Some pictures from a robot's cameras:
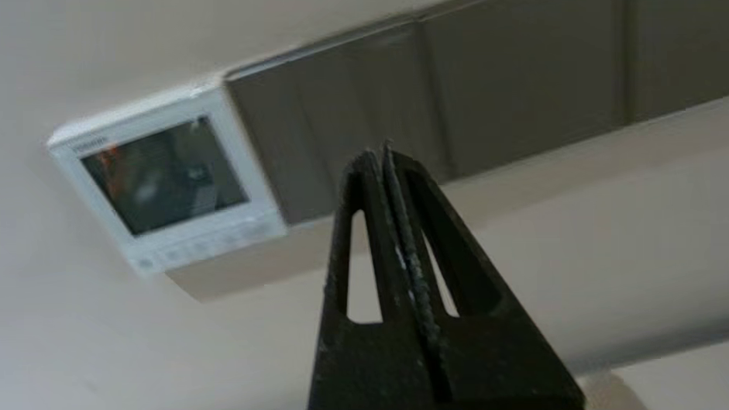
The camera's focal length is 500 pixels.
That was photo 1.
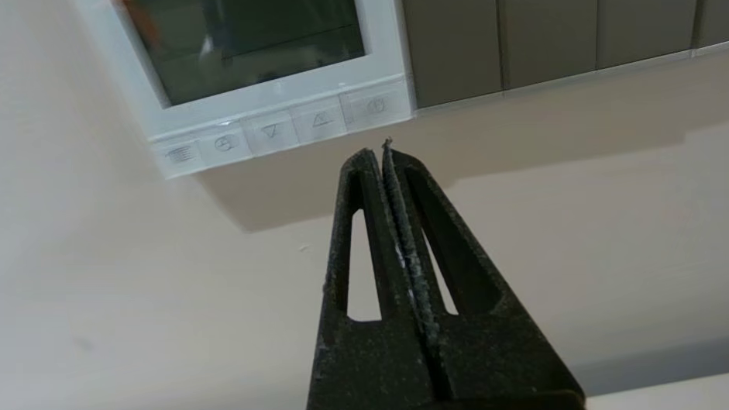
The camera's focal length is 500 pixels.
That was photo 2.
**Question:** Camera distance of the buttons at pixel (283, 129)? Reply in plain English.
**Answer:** Around 157 mm.

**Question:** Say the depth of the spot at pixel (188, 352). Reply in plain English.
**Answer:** Roughly 242 mm from the viewpoint.

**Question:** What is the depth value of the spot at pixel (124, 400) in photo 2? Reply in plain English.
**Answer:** It's roughly 259 mm from the lens.

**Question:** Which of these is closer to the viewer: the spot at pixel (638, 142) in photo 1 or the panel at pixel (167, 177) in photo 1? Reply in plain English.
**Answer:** The panel at pixel (167, 177) in photo 1 is closer.

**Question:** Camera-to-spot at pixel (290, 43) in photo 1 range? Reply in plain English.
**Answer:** It's roughly 213 mm from the lens.

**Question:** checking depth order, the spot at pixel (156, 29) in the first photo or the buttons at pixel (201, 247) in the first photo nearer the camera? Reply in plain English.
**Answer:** It's the spot at pixel (156, 29) in the first photo.

